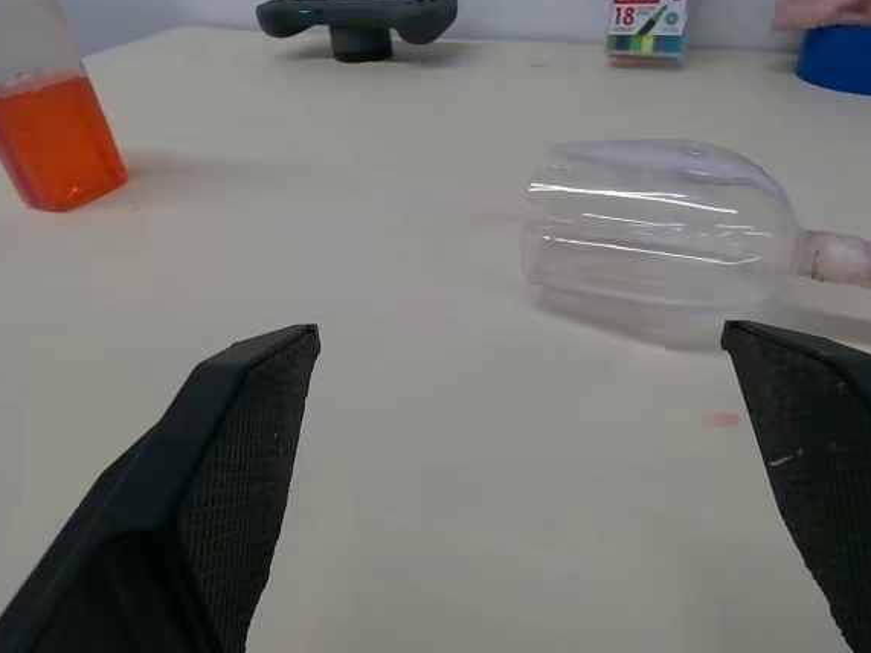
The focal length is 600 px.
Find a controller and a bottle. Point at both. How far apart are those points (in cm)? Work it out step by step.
Controller: at (411, 12), depth ~ 55.9 cm
Bottle: at (44, 122), depth ~ 34.2 cm
Gap in the image plane ~ 25.2 cm
Depth gap = 55.9 - 34.2 = 21.7 cm
Distance = sqrt(gap in the image plane**2 + depth gap**2) = sqrt(25.2**2 + 21.7**2) = 33.3 cm
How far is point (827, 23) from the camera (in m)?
0.463
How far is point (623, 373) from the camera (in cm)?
21.1
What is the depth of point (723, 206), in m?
0.202
